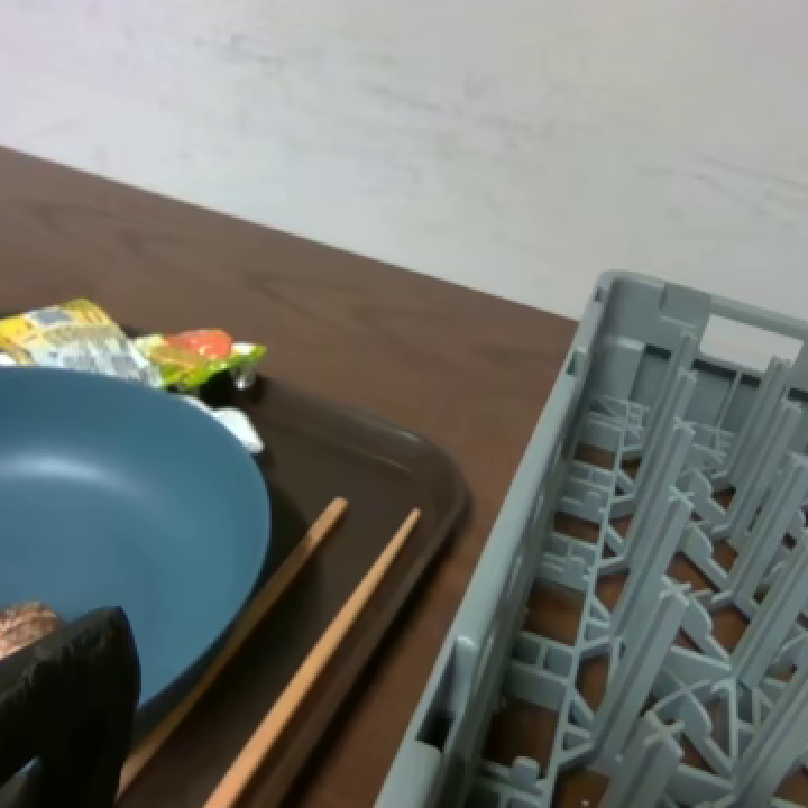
fingertips → the dark-blue plate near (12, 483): 308 mm
